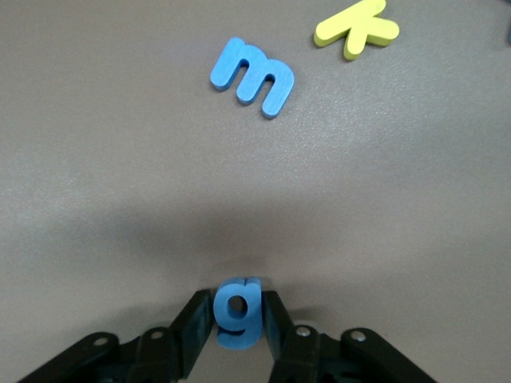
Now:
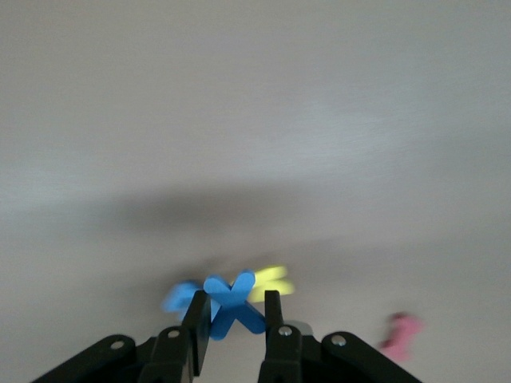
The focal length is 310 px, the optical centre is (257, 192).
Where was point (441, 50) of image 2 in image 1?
out of view
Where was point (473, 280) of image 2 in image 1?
out of view
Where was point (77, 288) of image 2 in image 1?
[124, 70]
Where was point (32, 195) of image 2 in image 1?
out of view
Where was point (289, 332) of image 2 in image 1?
on the gripper
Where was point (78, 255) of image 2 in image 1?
[121, 19]
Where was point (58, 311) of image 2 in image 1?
[99, 109]
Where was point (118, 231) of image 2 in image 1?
out of view
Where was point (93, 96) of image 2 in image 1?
out of view
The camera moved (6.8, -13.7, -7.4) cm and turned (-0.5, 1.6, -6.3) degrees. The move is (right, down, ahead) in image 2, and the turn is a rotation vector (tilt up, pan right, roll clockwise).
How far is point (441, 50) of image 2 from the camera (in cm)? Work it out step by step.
Same point in image 1: out of view, so can't triangulate
Depth by eye ≈ 20.5 cm
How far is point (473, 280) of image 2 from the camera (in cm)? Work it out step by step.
Same point in image 1: out of view, so can't triangulate
Depth by eye ≈ 21.5 cm
